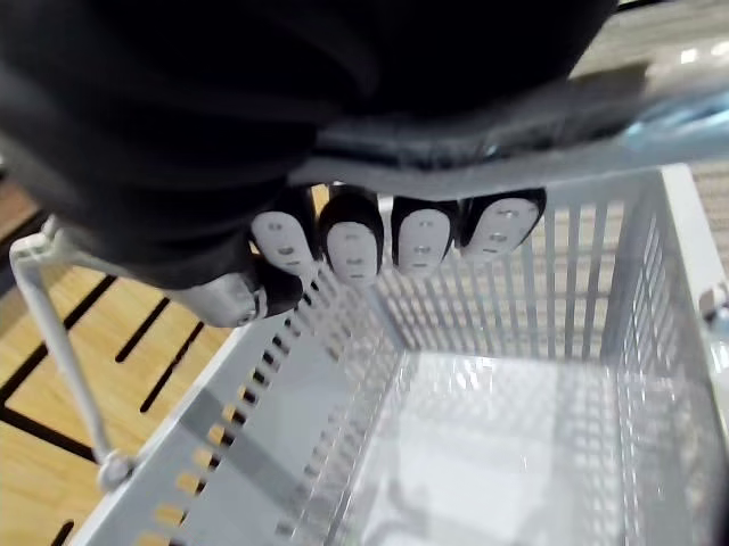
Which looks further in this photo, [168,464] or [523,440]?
[523,440]

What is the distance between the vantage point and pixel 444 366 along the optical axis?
0.386 metres

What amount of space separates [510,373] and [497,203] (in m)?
0.323

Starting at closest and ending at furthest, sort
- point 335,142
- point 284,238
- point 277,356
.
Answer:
point 335,142 < point 284,238 < point 277,356

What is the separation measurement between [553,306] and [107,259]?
0.318 meters

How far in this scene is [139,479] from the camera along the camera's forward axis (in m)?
0.182

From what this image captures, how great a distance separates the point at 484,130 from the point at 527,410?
33.9 cm

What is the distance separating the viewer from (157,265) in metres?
0.071

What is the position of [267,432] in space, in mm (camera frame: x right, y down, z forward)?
(-65, 109, 255)

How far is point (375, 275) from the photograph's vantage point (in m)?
0.109

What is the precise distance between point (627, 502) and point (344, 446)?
0.224m

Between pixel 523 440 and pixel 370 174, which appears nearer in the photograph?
pixel 370 174

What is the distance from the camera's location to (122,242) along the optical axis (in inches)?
2.50

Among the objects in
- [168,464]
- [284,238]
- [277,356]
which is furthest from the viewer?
[277,356]

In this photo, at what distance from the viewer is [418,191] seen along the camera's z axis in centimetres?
6.9

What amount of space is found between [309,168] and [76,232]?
0.144ft

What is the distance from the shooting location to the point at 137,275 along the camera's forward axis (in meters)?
0.076

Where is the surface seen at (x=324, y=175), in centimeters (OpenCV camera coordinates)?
(-0.6, -2.3, 7.1)

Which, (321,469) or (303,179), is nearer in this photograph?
(303,179)

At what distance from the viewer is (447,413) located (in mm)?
350

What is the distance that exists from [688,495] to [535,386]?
0.228 m

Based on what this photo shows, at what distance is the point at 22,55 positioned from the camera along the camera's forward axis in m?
0.037

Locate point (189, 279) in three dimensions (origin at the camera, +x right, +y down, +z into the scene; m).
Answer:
(-0.038, -0.002, 0.080)
